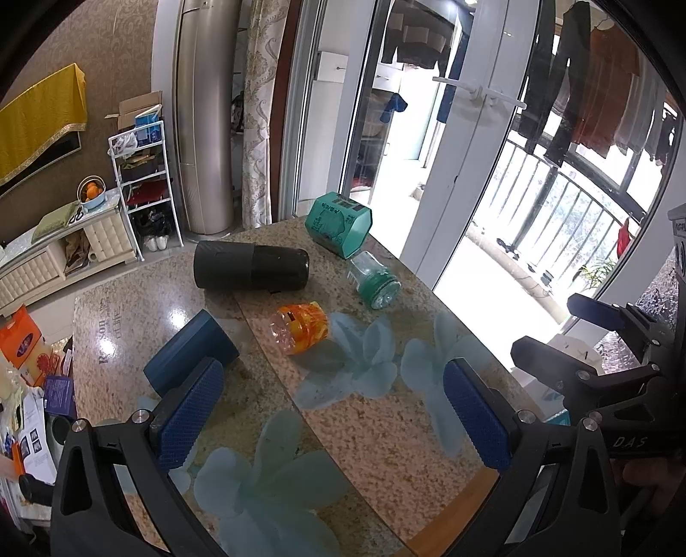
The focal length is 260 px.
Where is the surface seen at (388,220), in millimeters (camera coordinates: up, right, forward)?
(561, 434, 2166)

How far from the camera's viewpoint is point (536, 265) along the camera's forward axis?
70.22 inches

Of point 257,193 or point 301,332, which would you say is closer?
point 301,332

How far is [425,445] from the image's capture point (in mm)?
281

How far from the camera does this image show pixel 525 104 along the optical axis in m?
0.353

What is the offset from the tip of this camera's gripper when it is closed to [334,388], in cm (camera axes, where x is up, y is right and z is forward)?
(-9.9, -0.4, 19.3)

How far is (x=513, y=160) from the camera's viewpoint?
1632 millimetres

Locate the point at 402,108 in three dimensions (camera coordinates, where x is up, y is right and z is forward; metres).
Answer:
(1.109, 0.406, 1.333)

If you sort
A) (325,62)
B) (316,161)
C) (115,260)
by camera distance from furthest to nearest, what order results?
(316,161)
(115,260)
(325,62)

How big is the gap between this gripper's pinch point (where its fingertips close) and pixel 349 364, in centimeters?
23.5

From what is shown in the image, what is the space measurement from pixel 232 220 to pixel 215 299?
144.5 cm

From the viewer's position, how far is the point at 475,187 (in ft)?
2.013

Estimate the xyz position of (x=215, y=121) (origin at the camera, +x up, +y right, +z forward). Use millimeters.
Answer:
(897, -666, 1116)

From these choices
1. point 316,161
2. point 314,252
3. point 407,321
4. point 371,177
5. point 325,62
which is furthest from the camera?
point 371,177

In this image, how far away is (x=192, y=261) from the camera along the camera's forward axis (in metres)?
0.434

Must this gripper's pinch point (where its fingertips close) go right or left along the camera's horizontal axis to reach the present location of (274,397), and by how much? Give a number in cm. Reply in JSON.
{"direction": "left", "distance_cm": 7.9}

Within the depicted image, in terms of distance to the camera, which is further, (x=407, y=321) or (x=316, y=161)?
(x=316, y=161)

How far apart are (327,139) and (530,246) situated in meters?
1.839

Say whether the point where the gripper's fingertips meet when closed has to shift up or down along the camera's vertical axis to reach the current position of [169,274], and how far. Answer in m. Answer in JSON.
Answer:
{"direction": "up", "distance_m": 0.054}

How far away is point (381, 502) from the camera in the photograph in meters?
0.225

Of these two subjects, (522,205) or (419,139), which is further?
(419,139)

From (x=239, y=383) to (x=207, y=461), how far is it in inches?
4.43

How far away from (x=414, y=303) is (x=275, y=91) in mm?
1371

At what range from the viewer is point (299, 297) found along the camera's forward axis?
0.420 m

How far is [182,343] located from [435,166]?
0.761 metres

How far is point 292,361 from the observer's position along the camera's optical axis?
0.341m

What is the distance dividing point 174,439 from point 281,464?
0.778 feet
